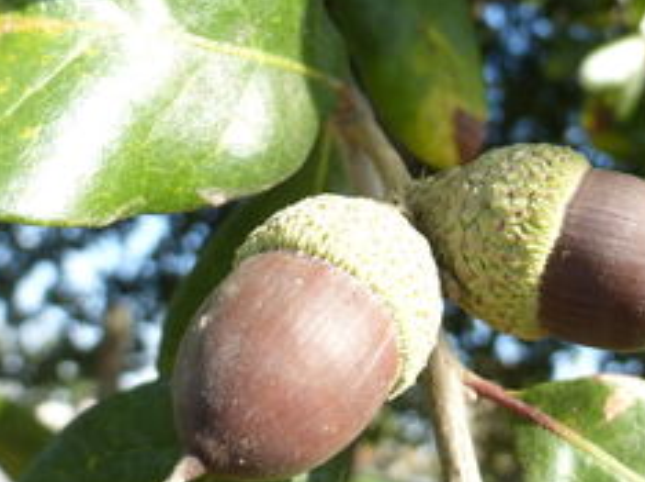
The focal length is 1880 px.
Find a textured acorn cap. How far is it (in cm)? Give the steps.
Position in the image: (367, 263)
Opposite edges: (293, 205), (436, 323)
Apparent span = sqrt((436 - 293)^2 + (323 - 205)^2) = 185 px
True span: about 1.2 cm
Depth = focal length * true span / apparent span = 1880 * 1.2 / 185 = 12.2 cm
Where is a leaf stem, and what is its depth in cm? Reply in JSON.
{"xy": [516, 406], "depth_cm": 13.4}
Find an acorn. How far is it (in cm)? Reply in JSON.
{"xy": [571, 249], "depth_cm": 12.3}
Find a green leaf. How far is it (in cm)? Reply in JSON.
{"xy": [81, 42], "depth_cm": 11.8}
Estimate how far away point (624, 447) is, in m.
0.133
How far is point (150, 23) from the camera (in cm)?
12.2
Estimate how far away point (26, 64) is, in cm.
11.5
